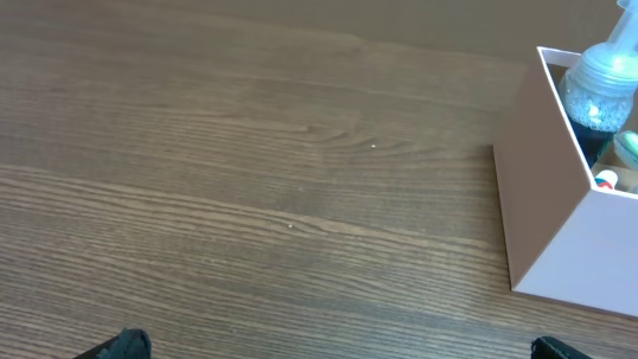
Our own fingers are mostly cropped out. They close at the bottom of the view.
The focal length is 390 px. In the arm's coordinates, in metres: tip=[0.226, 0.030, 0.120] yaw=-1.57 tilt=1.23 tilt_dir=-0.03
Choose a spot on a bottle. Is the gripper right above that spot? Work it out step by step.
Bottle: at (600, 82)
Going straight down, the gripper lands: below the image
Gap right in the image ≈ 0.175 m
Gap up in the image ≈ 0.202 m
Image right, in the arm's axes = (cos(yaw), sin(yaw)) = (cos(-1.57), sin(-1.57)) = (0.001, -1.000)
Image up, in the arm's axes = (-sin(yaw), cos(yaw)) = (1.000, 0.001)
Move = gap right · image right + gap up · image up = 0.175 · (0.001, -1.000) + 0.202 · (1.000, 0.001) = (0.202, -0.175) m
Goal = tip + move = (0.226, 0.030) + (0.202, -0.175) = (0.428, -0.145) m
Distance to move = √(0.202² + (-0.175)²) = 0.267 m
Lined up (within 0.02 m)? 0.267 ≥ 0.02, so no
